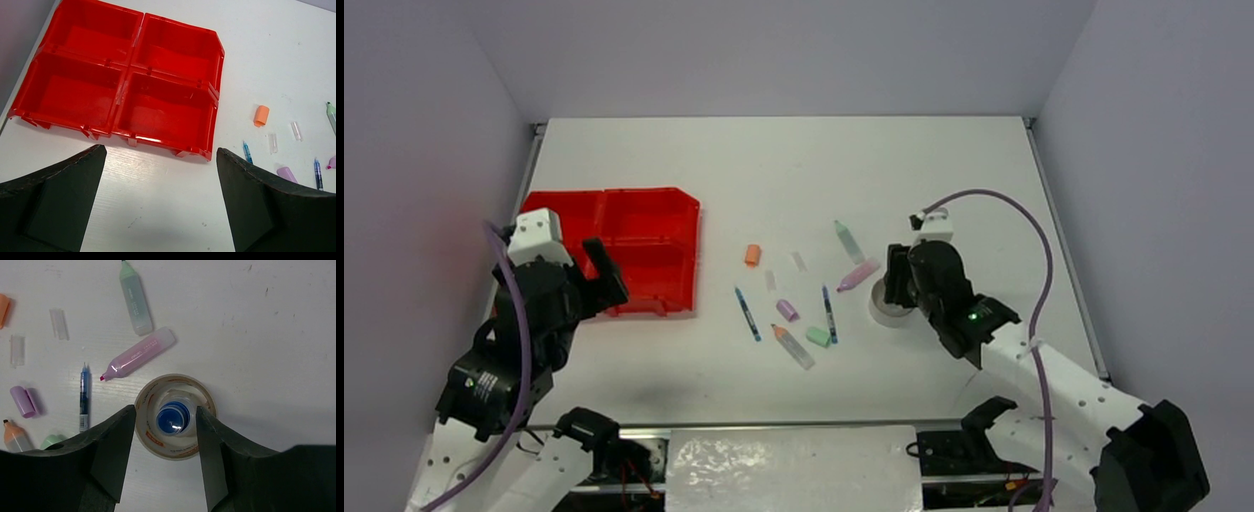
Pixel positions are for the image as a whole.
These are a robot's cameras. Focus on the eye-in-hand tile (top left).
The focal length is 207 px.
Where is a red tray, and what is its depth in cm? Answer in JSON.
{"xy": [128, 87], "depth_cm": 33.8}
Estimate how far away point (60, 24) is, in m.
0.40
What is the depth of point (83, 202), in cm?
11.5
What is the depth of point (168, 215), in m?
0.37
